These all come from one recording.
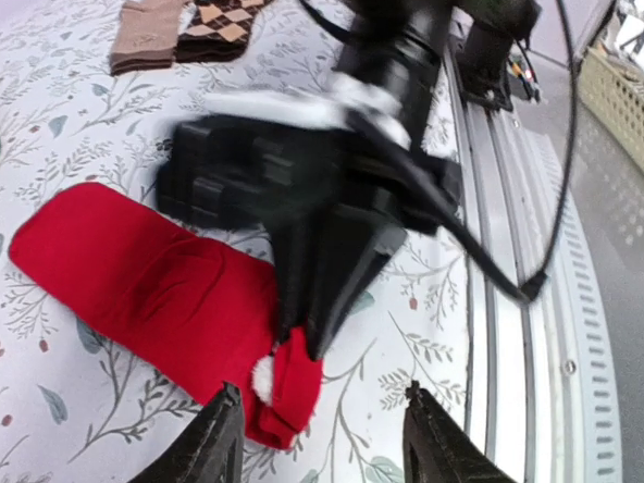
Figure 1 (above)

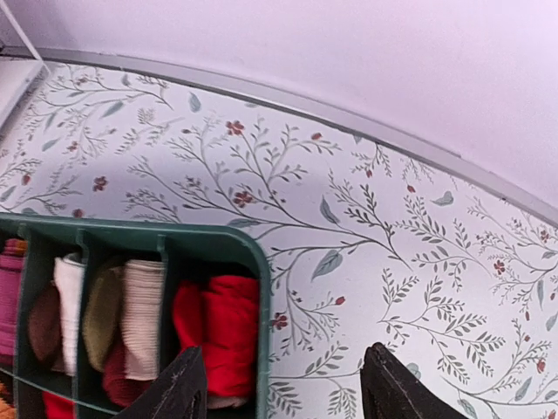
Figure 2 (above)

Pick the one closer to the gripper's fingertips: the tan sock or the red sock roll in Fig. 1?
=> red sock roll
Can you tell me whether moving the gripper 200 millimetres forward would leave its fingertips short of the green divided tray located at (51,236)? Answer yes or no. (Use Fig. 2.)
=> No
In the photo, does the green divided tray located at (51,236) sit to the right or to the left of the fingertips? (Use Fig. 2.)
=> left
